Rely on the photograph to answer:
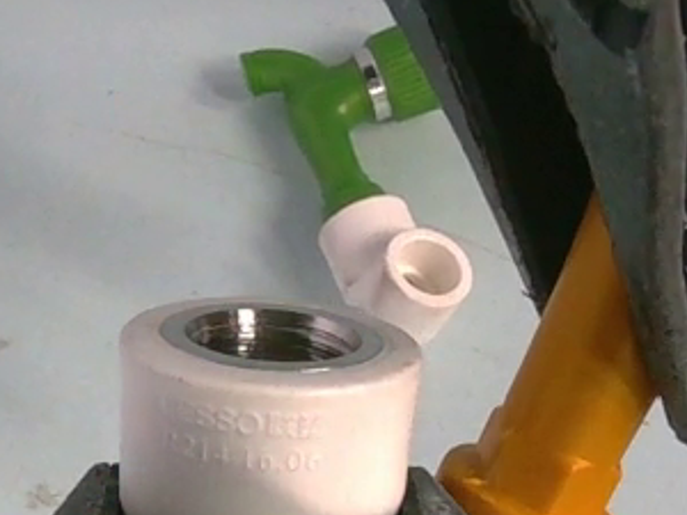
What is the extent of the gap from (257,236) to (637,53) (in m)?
0.34

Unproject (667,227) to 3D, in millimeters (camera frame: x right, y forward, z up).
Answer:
(34, 106, 3)

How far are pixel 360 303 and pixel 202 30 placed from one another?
6.96 inches

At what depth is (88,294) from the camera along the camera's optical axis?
1.377ft

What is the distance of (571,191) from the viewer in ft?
0.46

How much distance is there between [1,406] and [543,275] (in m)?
0.31

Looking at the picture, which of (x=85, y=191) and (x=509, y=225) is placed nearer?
(x=509, y=225)

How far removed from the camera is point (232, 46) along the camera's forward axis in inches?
18.48

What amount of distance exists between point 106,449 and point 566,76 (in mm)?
324

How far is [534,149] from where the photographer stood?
134 millimetres

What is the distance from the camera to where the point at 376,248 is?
0.37 metres

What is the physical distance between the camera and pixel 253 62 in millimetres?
439

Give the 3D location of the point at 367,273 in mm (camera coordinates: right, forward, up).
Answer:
(8, 371, -7)

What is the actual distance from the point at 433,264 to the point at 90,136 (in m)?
0.18

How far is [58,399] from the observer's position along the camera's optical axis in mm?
399

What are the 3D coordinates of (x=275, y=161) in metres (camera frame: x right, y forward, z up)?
(-0.030, 0.439, 0.041)

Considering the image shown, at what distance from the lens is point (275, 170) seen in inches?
17.22

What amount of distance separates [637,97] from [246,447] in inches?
2.11

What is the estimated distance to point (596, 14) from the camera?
0.292 ft
